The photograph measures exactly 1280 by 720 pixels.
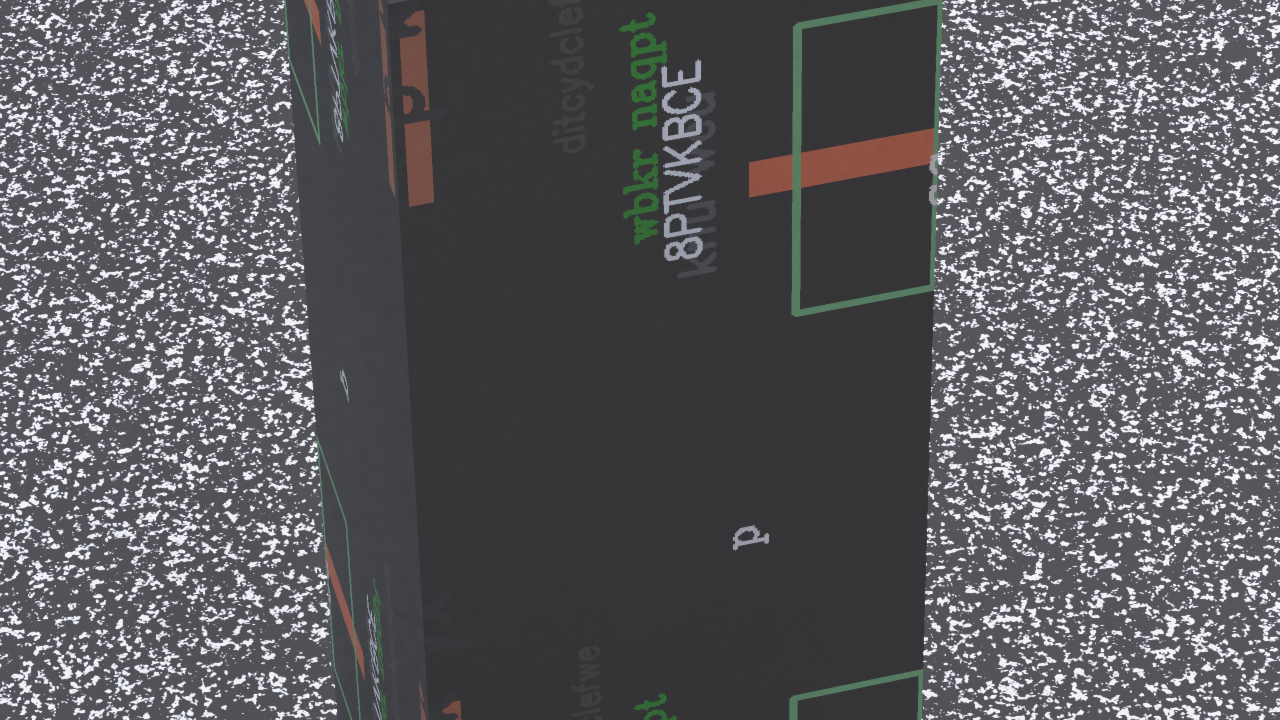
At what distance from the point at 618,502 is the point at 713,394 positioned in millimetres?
21

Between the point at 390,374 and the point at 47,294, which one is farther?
the point at 47,294

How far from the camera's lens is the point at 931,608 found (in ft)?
2.83

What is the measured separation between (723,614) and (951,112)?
0.809ft

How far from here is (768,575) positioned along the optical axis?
73.0 cm

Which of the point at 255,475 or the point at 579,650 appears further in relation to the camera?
the point at 255,475

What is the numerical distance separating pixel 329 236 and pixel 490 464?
52 millimetres

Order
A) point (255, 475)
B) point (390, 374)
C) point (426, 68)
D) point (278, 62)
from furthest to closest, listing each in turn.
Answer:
point (278, 62), point (255, 475), point (390, 374), point (426, 68)

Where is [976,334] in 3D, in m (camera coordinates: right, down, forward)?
(0.058, -0.004, 0.914)

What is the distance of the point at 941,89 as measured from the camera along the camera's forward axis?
0.97 meters

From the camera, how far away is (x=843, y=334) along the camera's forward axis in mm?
704

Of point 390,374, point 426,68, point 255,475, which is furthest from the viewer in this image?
point 255,475

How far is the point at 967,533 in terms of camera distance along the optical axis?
0.88 metres

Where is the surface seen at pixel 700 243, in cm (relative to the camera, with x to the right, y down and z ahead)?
(0.8, -1.5, 68.7)

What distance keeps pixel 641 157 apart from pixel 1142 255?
0.27 m

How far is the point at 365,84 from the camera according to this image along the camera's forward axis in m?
0.68

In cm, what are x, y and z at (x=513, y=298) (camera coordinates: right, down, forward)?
(-1.6, -0.8, 68.4)

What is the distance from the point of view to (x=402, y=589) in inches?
28.78

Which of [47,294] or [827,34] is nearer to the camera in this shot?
[827,34]

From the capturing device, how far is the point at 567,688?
73.3 centimetres

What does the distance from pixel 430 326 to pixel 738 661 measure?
0.273 feet

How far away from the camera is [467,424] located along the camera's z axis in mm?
696

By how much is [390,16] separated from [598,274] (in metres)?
0.05
